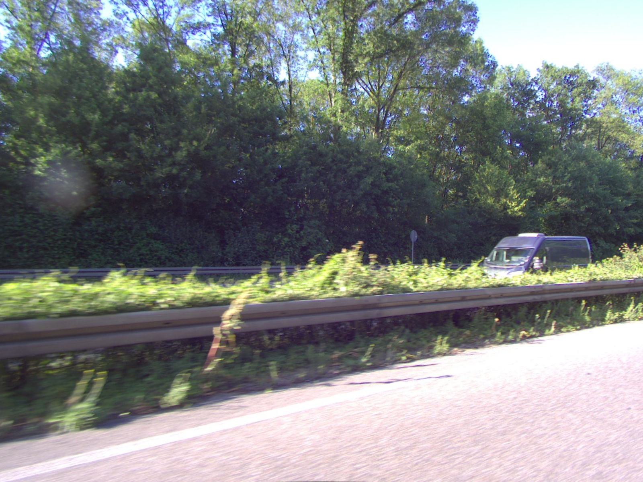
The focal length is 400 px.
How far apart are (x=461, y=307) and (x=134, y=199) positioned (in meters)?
17.4

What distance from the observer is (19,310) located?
3.45m

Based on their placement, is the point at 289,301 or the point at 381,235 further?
the point at 381,235

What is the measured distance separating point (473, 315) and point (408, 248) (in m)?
23.1

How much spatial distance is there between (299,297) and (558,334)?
4.62 m

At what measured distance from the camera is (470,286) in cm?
653

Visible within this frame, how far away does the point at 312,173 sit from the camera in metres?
23.7

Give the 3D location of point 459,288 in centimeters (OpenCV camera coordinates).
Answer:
(226, 74, 642)

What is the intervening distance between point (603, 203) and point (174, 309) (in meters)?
47.9

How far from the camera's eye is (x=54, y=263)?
17.4m

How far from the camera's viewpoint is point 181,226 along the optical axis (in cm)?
2071

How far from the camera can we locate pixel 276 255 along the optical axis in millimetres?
23276

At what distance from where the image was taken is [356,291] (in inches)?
212

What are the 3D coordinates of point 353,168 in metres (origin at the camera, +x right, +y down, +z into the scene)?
(2.04, -4.39, 25.13)

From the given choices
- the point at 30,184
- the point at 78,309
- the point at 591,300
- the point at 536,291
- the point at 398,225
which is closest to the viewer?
the point at 78,309

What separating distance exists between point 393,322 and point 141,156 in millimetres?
16813

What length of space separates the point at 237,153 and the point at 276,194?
3.25 metres

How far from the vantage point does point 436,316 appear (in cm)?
709

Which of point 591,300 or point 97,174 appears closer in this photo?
point 591,300

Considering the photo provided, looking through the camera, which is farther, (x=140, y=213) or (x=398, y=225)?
(x=398, y=225)

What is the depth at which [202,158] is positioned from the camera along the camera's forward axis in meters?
20.0

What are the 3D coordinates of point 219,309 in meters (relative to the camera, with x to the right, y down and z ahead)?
(-0.98, 0.64, 3.80)

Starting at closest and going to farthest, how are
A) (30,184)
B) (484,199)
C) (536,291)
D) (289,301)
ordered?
1. (289,301)
2. (536,291)
3. (30,184)
4. (484,199)
